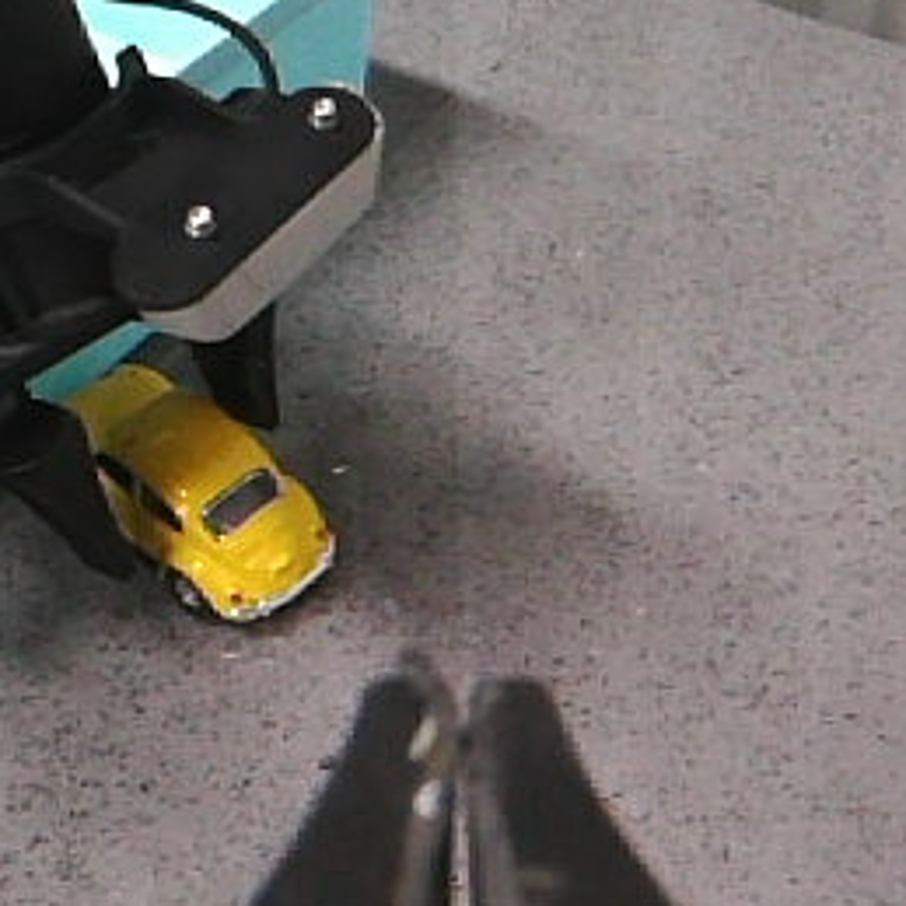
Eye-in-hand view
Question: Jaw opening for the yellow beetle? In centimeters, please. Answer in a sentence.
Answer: The true width of the yellow beetle is 4.8 centimetres.

